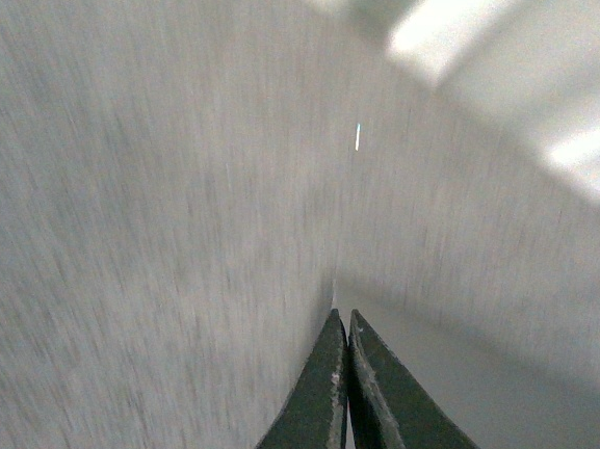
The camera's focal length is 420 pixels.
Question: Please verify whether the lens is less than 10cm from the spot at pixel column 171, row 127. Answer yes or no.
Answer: No

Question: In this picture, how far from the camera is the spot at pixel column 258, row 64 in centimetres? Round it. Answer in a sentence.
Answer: It's roughly 36cm from the lens.

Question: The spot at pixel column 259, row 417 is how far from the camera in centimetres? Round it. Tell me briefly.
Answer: Depth: 22cm.

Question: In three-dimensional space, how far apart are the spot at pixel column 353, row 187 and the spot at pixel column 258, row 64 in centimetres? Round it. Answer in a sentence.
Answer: I get 13cm.

